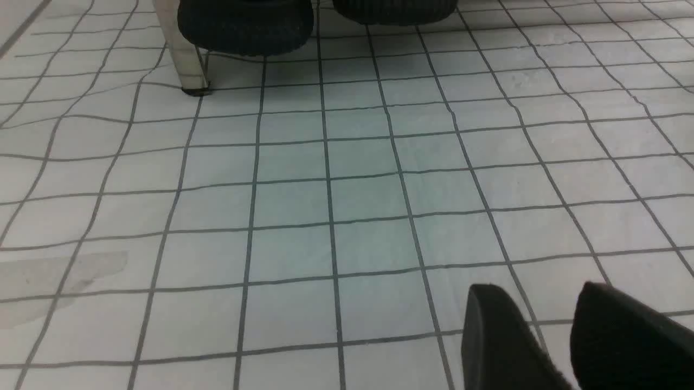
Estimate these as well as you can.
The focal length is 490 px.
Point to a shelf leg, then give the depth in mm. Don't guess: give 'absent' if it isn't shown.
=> 178,49, 365 millimetres
